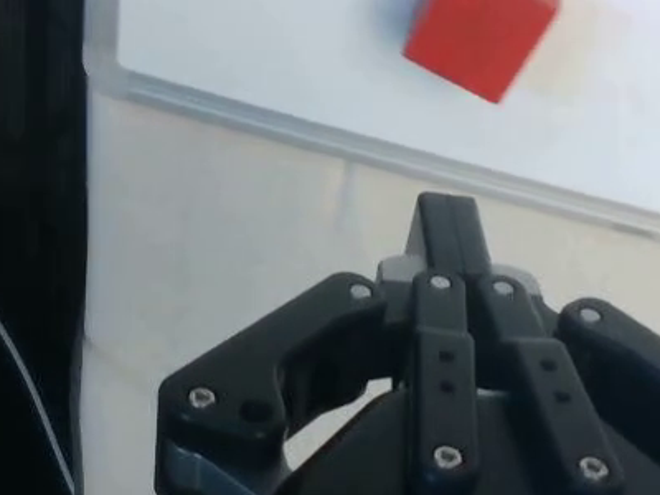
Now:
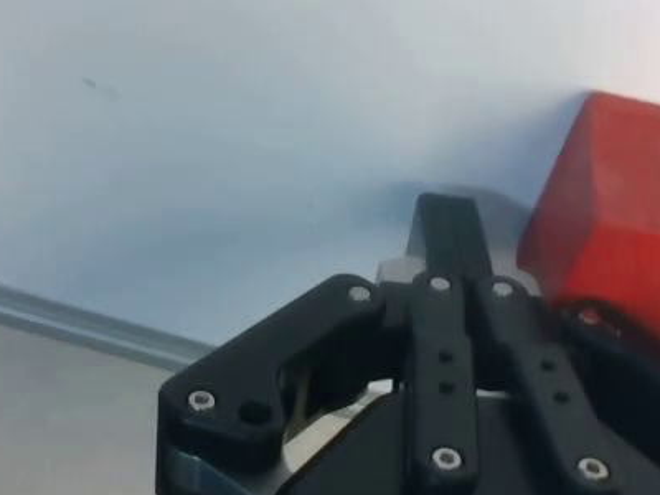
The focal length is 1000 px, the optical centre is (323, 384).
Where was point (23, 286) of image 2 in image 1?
[193, 83]
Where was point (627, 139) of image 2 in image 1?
out of view
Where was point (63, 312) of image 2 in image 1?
[216, 101]
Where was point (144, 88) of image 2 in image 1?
out of view
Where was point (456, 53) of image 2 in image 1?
out of view
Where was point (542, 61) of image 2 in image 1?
out of view
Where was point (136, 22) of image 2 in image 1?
out of view
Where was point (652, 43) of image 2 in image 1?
out of view
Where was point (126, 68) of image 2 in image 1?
out of view
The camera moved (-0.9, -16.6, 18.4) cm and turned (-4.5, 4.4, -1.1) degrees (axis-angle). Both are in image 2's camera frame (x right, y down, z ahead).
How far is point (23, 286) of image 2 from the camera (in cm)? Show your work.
Same point in image 1: (193, 83)
Lens distortion: small
With the camera's turn undone = (193, 83) rotated by (4.5, -4.4, 1.1) degrees = (116, -13)
Shift in y = -13 - 286 = -299 px
Pixels from centre = -13 - 384 = -397 px
Depth = (focal length · move down - pixels from centre · move ahead) / shift = (1000 · (-16.6) - (-397) · 18.4) / (-299) = (-16600 - (-7304.8)) / (-299) = -9295.2 / (-299) = 31.1 cm
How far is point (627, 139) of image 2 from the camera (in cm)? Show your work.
Same point in image 1: out of view, so can't triangulate
Estimated depth ≈ 24.0 cm
